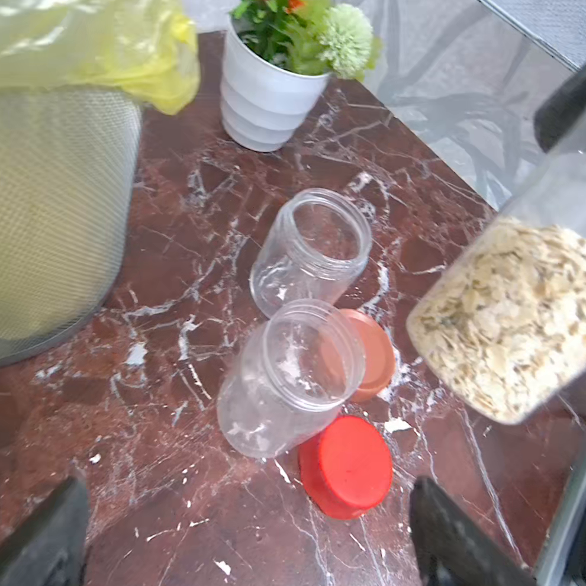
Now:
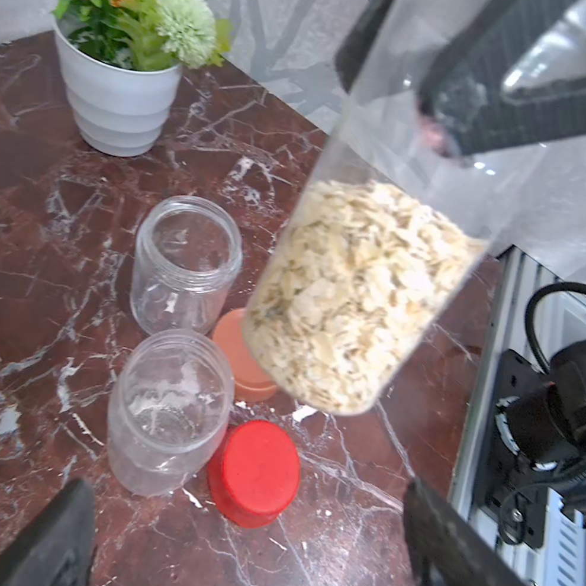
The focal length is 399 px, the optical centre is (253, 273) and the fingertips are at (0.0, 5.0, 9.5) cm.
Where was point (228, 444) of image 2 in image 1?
[327, 431]
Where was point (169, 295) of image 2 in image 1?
[283, 282]
